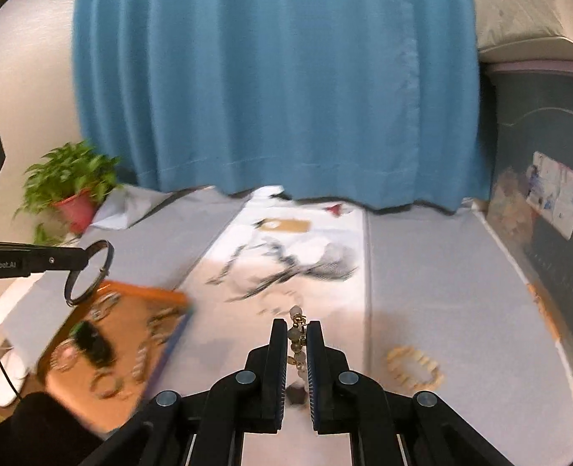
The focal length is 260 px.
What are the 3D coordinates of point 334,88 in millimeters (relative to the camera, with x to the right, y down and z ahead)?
(105, -332, 516)

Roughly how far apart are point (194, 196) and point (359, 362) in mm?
699

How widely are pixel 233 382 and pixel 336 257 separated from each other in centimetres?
42.1

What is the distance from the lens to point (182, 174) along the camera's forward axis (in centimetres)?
75.9

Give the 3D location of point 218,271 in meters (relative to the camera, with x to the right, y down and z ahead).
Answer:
(-0.124, 0.069, 0.456)

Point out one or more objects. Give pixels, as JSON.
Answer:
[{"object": "yellow-bead bracelet", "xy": [414, 368]}, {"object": "pale beaded bracelet", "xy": [297, 344]}]

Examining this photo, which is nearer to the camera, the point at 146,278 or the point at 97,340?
the point at 97,340

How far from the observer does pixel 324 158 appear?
60.2 centimetres

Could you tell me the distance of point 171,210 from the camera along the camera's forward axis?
728 millimetres

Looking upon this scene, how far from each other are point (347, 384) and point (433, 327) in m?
0.321

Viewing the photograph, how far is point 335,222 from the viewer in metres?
0.587

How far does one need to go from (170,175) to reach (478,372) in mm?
879

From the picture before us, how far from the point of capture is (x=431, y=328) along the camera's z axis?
11.99 inches

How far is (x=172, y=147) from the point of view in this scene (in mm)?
702

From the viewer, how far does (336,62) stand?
0.481 metres

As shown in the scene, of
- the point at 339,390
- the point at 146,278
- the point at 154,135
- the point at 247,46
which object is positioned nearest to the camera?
the point at 339,390

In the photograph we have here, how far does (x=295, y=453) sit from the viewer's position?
0.609 feet

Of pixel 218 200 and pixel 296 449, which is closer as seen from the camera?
pixel 296 449
